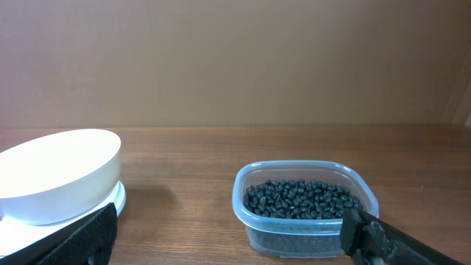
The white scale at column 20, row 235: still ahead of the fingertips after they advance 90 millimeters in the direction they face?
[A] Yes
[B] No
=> [A]
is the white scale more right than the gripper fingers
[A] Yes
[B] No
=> [B]
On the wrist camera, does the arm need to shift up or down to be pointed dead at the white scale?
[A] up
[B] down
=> [B]
